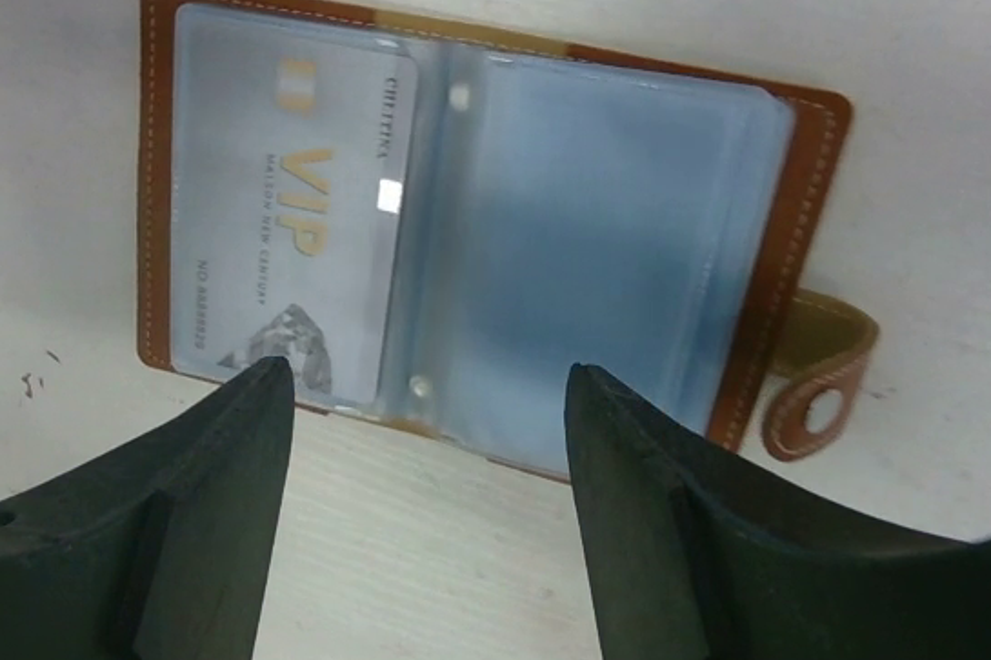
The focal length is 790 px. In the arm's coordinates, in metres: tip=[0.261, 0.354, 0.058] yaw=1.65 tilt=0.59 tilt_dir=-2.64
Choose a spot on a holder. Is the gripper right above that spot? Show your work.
Holder: at (795, 244)
Spot straight below the gripper: (471, 303)
Gap right in the picture ≈ 0.070 m
Gap up in the picture ≈ 0.019 m
Picture right, in the arm's axes = (cos(yaw), sin(yaw)) = (cos(1.65), sin(1.65)) = (-0.079, 0.997)
Picture up, in the arm's axes = (-sin(yaw), cos(yaw)) = (-0.997, -0.079)
Move = gap right * picture right + gap up * picture up = 0.070 * (-0.079, 0.997) + 0.019 * (-0.997, -0.079) = (-0.024, 0.068) m
Goal = tip + move = (0.261, 0.354) + (-0.024, 0.068) = (0.237, 0.422) m
Length of the move = sqrt((-0.024)^2 + 0.068^2) = 0.072 m
Lined up (within 0.02 m)? 0.072 >= 0.02, so no
